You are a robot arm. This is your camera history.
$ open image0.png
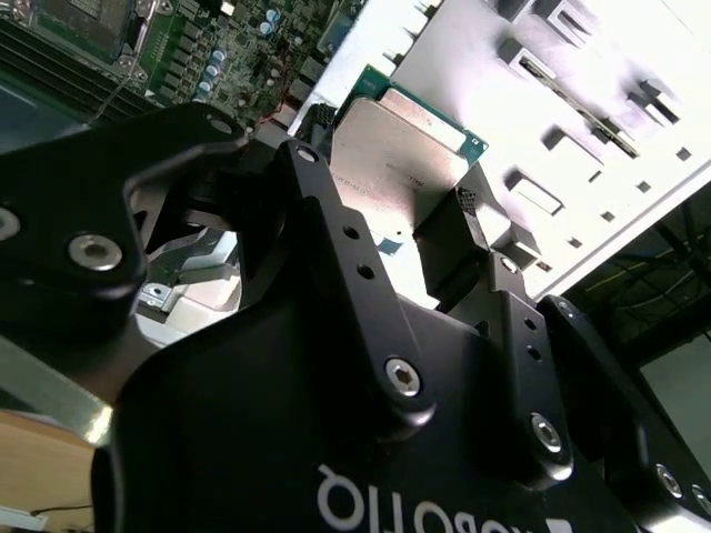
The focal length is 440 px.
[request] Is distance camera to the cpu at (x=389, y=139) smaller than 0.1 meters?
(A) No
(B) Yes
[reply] A
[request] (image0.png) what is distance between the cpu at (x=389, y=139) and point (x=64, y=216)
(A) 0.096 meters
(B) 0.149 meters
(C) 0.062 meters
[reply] A
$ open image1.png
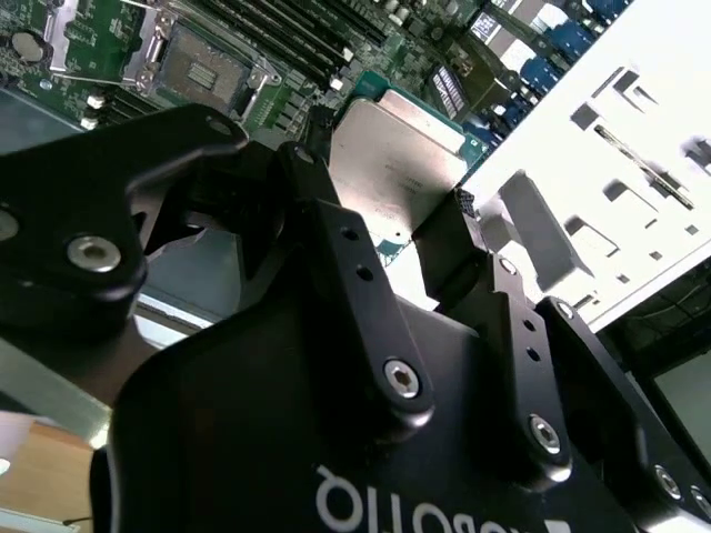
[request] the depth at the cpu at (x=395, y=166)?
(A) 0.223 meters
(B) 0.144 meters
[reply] B
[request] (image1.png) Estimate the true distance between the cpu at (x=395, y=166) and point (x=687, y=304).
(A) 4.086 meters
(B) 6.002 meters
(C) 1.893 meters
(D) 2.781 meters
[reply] C
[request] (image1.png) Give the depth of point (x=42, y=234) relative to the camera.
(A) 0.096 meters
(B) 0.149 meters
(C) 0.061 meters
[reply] C
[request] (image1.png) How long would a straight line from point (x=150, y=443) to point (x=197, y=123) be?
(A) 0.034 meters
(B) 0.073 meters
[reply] B
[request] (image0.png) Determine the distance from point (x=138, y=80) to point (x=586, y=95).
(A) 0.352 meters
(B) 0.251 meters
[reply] A
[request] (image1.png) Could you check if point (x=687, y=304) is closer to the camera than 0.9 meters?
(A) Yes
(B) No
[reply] B
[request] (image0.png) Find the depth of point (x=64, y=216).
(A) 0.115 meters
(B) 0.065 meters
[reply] B
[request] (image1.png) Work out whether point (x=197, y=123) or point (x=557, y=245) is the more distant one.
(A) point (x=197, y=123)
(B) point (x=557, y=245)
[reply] B
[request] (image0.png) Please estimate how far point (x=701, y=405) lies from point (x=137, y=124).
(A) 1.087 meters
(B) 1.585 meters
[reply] B
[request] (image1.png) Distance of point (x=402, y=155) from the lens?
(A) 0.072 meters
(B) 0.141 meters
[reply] B
